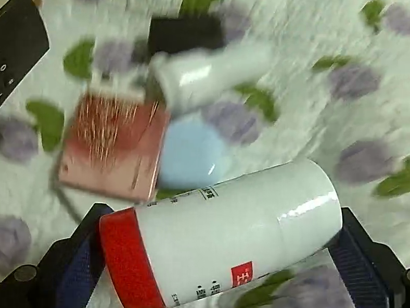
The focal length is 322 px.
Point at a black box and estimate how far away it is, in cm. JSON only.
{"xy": [186, 33], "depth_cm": 26.3}
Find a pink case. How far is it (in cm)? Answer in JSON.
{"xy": [114, 148], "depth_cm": 20.6}
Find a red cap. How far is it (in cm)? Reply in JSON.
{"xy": [132, 262], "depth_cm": 8.0}
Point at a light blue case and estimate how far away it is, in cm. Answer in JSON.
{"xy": [192, 155], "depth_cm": 22.3}
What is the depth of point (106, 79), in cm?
26.3
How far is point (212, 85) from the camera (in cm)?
24.1
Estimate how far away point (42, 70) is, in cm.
25.2
